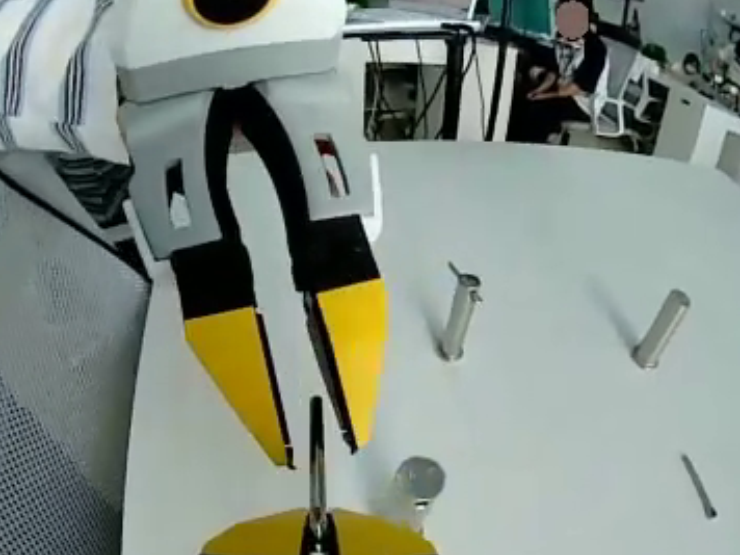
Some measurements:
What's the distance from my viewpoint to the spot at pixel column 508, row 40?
167.0cm.
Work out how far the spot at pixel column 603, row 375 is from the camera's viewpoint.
29.0cm.
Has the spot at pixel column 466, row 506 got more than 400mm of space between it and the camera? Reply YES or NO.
NO.
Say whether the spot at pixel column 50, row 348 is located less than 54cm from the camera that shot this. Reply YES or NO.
YES.
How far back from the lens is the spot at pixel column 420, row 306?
33.7cm.
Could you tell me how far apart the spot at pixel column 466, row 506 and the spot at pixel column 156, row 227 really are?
20.0cm.
